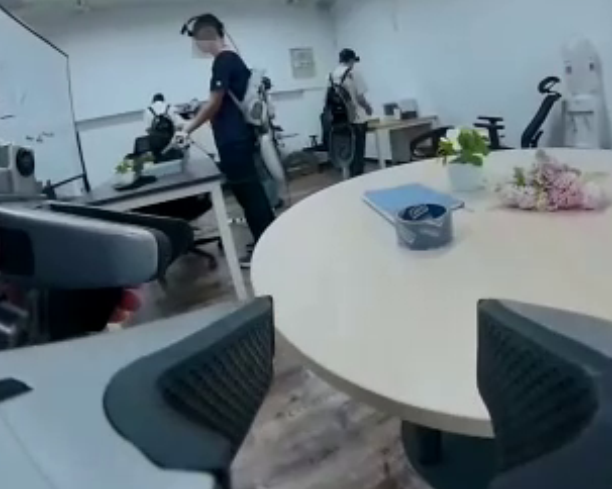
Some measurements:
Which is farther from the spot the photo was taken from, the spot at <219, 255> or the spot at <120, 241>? The spot at <219, 255>
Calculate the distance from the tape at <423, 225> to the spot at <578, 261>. 219 millimeters
